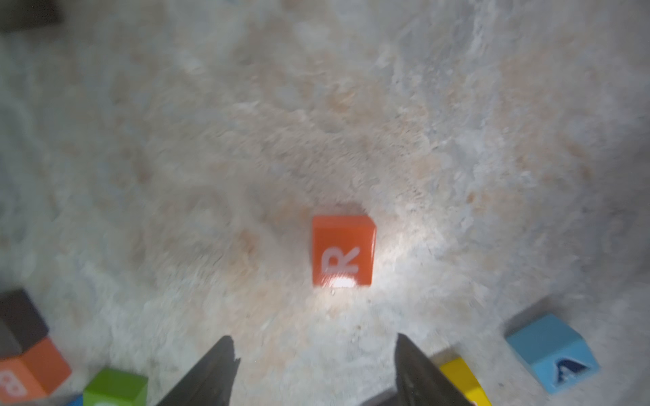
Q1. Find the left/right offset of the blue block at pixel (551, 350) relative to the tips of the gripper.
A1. 12.9 cm to the right, roughly.

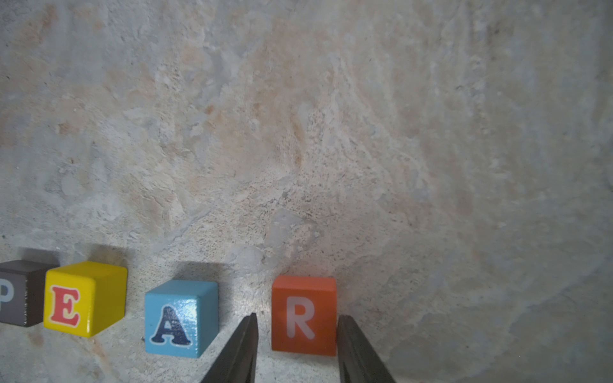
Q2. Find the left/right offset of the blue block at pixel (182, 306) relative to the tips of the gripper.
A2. 5.6 cm to the left, roughly.

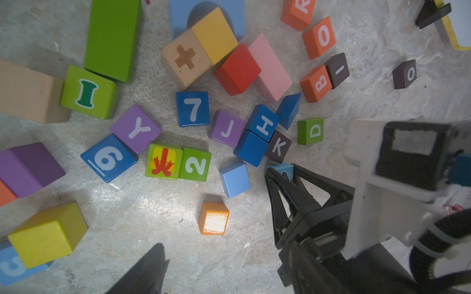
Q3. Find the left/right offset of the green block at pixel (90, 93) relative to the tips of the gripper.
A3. 10.1 cm to the left, roughly.

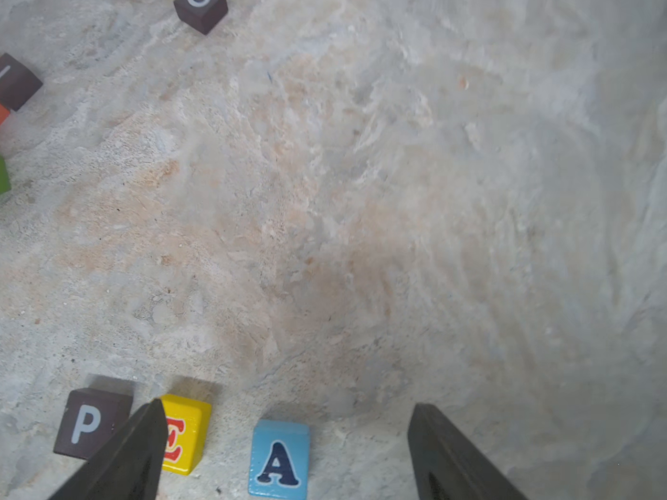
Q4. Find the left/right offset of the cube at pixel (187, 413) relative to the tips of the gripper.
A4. 5.4 cm to the left, roughly.

